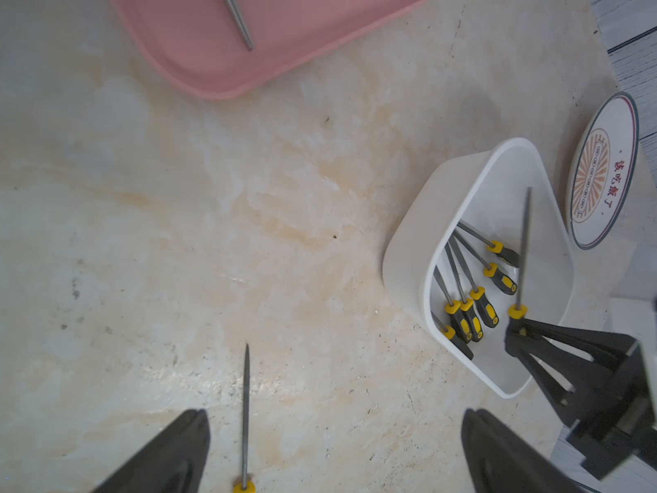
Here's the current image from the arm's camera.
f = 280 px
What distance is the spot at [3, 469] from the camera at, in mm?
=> about 142mm
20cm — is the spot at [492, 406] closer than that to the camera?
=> no
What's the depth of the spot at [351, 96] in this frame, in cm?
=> about 20.5cm
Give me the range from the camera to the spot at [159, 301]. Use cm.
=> about 16.6cm
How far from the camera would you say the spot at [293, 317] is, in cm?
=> about 21.6cm
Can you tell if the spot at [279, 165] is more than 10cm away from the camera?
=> yes
